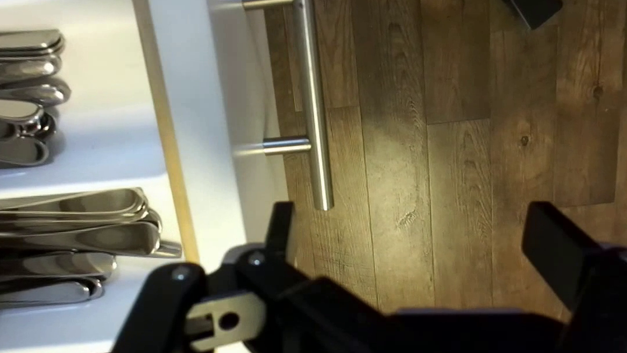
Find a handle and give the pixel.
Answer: <312, 96>
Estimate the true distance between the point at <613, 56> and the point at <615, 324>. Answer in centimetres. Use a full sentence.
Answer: The straight-line distance between the point at <613, 56> and the point at <615, 324> is 109.8 centimetres.
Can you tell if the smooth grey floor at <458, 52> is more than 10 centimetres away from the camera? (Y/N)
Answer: This image doesn't seem to have a smooth grey floor in it.
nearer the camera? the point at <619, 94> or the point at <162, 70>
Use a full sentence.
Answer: Of the point at <162, 70> and the point at <619, 94>, the one nearer the lens is the point at <162, 70>.
